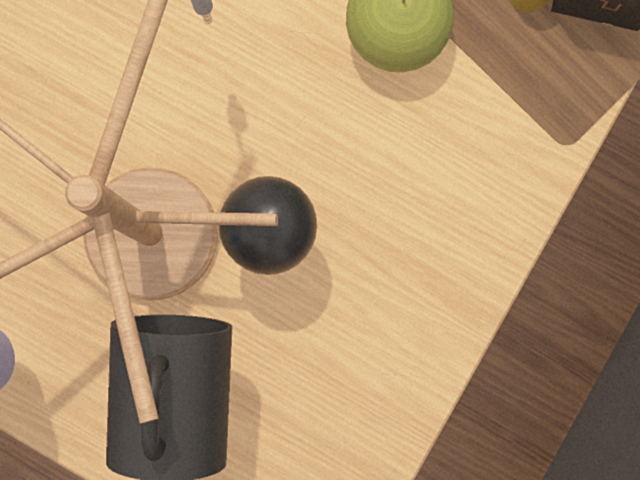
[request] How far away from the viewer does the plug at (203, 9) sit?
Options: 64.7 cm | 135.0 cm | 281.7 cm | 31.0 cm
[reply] 64.7 cm
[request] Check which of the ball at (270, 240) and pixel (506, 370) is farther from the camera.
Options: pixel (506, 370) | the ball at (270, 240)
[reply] pixel (506, 370)
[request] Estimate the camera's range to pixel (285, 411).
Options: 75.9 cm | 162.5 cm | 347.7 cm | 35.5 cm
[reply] 75.9 cm
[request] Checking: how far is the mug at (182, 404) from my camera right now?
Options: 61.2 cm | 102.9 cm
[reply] 61.2 cm
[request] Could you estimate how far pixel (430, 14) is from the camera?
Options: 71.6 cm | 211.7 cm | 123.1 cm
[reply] 71.6 cm
